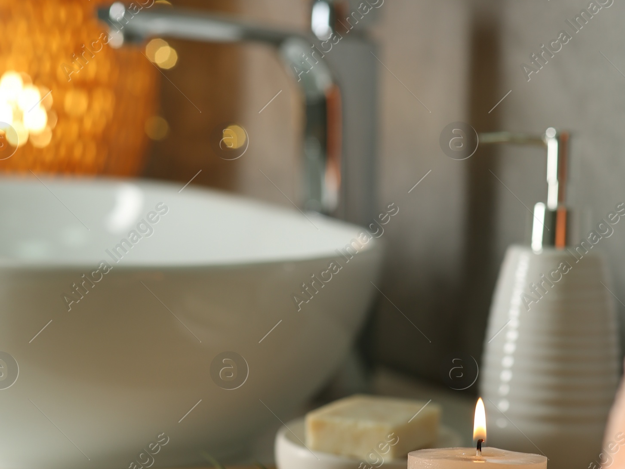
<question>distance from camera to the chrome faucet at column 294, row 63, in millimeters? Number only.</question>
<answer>1074</answer>
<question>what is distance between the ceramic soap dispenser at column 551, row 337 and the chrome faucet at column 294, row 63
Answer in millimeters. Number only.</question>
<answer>363</answer>
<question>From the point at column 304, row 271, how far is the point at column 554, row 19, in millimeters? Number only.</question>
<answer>245</answer>
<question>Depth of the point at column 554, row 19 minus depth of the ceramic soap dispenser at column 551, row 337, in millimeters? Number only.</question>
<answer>174</answer>
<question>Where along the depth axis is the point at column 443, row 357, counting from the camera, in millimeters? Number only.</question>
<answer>1090</answer>
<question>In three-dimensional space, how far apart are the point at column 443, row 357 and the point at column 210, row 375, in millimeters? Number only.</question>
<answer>306</answer>
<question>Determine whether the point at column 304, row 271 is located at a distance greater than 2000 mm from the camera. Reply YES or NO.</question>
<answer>NO.</answer>
